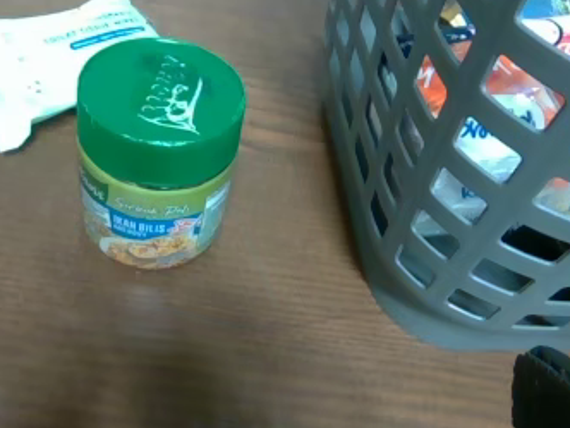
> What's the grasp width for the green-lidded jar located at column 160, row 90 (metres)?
0.060 m
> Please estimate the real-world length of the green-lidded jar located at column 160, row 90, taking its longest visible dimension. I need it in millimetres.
99 mm
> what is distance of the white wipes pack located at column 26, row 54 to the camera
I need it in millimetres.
289 mm
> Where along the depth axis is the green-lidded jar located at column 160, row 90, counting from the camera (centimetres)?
21.5 cm
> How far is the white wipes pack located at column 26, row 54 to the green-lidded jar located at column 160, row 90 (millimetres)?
113 mm
